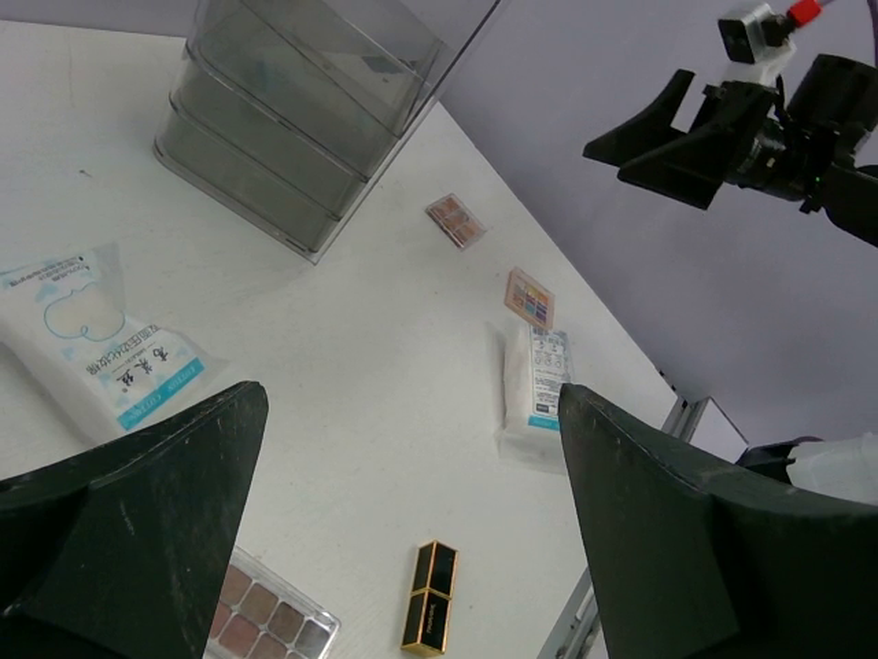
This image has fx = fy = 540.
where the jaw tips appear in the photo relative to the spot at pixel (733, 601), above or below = above
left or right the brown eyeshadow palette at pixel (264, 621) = left
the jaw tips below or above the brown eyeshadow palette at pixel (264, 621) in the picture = above
